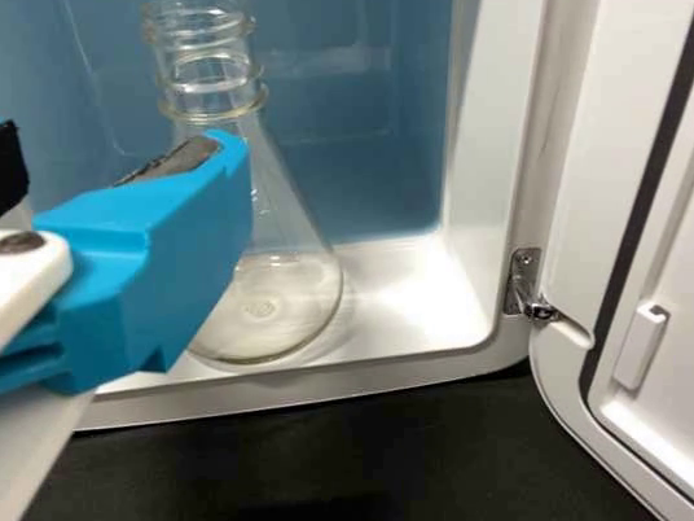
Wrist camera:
Input: How far is the open door @ (x=686, y=265) from where the picture was taken? Give it in meters.
Output: 0.166
Input: Which of the spot at pixel (x=290, y=119) and the spot at pixel (x=452, y=324) is the camera farther from?
Output: spot at pixel (x=290, y=119)
Input: between the spot at pixel (x=372, y=166) and the spot at pixel (x=451, y=331) which is further from camera
Output: spot at pixel (x=372, y=166)
Input: The spot at pixel (x=481, y=502): less than 0.1 m from camera? Reply YES or NO.
Output: NO
Input: So is the spot at pixel (x=539, y=358) further from the camera than 0.4 m, would you say? Reply YES or NO.
Output: NO
Input: Need depth of the spot at pixel (x=493, y=204) from the camera. Give it in meters.
Output: 0.223
